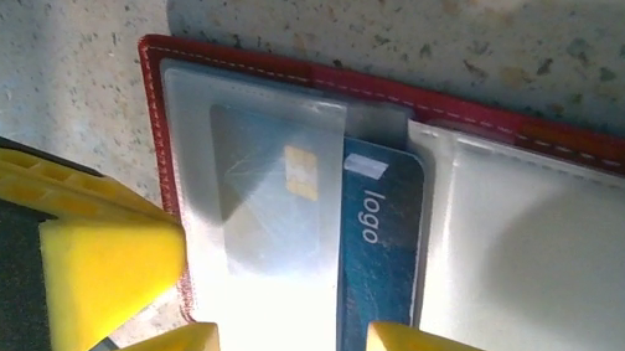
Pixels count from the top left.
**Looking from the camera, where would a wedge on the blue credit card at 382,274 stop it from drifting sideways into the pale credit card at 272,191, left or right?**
left

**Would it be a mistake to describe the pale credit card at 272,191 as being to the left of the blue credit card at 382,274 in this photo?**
no

